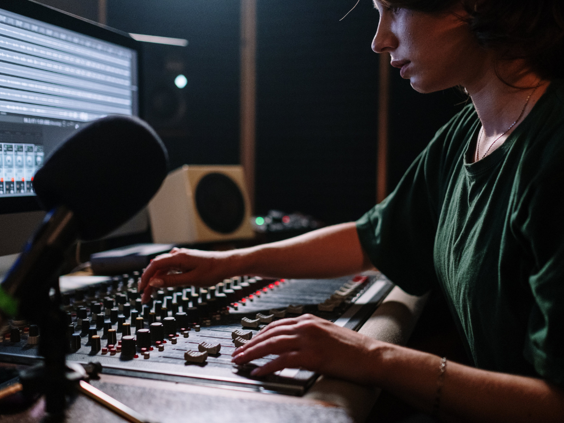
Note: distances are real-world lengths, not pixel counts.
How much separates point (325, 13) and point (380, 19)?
1655 mm

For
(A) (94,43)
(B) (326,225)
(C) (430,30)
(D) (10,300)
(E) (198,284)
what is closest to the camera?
(D) (10,300)

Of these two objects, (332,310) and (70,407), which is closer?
(70,407)

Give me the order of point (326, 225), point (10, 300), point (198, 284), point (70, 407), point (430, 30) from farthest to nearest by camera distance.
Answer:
point (326, 225)
point (198, 284)
point (430, 30)
point (70, 407)
point (10, 300)

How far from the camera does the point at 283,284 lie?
1.08 metres

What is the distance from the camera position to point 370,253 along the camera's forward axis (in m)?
1.06

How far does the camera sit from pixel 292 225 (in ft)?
5.80

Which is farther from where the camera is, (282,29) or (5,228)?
(282,29)

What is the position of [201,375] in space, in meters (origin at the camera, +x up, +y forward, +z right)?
(-0.19, 0.57, -0.09)

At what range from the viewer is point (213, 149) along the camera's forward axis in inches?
101

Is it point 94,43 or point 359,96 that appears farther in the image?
point 359,96

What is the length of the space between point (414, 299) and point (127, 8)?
1.83 metres

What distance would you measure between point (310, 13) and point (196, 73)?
0.65 metres

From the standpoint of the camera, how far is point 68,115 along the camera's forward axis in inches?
42.2

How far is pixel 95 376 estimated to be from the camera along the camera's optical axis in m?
0.57

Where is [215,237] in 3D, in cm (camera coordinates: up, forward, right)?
(-8, 156, -21)

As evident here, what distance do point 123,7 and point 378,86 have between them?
3.97 feet

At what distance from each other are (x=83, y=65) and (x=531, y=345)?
1051mm

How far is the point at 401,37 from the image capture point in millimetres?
817

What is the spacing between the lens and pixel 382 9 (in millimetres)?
843

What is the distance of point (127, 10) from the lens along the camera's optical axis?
215 cm

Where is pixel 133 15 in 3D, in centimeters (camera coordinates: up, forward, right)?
(87, 216, -66)

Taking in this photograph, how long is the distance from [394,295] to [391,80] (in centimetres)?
150
